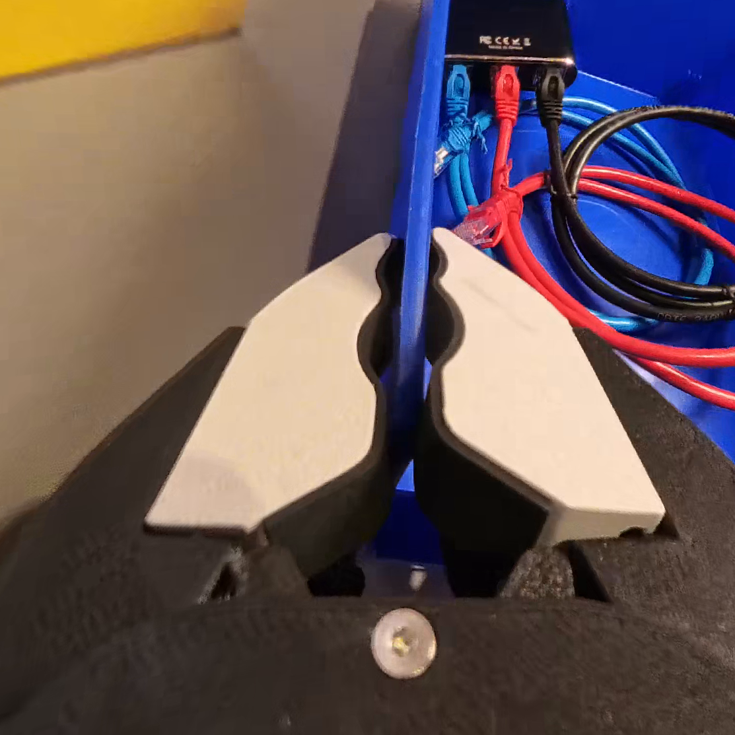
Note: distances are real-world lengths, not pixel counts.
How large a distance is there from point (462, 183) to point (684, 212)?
0.134 m

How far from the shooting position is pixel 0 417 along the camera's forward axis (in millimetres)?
174

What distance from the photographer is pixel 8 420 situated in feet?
0.572

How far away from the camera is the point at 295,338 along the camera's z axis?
0.311 feet

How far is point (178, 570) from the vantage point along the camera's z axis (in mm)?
67

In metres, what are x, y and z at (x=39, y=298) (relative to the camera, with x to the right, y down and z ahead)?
(-0.107, -0.026, 0.187)

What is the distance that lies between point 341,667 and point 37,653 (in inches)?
1.22

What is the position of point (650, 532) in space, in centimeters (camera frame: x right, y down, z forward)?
(3.4, 1.9, 6.5)

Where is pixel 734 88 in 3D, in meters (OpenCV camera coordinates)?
(0.211, -0.160, 0.262)

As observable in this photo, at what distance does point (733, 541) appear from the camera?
0.063 m

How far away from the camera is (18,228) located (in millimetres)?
192

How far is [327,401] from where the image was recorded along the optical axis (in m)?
0.084

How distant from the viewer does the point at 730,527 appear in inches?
2.52

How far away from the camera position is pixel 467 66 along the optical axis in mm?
233
